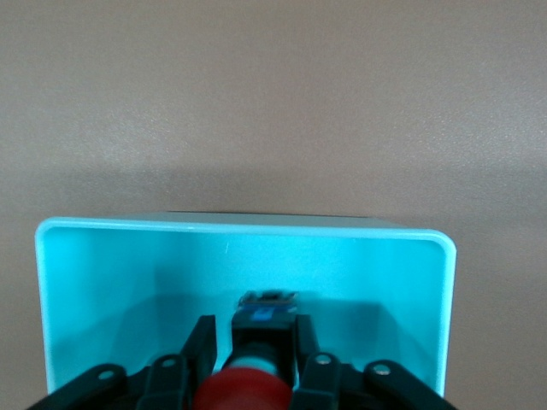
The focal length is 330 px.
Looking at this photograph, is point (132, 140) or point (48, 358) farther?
point (132, 140)

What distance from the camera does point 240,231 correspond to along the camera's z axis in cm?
10.8

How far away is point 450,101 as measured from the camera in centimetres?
15.9

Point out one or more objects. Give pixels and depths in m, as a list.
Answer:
- red button (244, 390): 0.100 m

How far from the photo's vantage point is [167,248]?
18.3 centimetres

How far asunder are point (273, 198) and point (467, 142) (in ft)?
0.327

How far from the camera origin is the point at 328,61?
0.536 ft

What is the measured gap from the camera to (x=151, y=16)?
171 mm

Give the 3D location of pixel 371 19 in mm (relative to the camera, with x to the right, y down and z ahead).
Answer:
(46, -92, 159)

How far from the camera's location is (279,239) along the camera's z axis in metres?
0.176

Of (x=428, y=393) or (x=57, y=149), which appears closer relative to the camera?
(x=428, y=393)

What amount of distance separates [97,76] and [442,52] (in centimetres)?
17.8

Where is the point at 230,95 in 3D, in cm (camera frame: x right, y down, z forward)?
(-2.4, -5.9, 17.1)

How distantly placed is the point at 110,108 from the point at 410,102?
15.7 centimetres

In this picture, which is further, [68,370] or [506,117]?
[506,117]

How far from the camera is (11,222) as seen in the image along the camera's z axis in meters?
0.194

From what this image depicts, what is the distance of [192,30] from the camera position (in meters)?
0.169

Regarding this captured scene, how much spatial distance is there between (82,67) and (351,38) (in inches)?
5.64
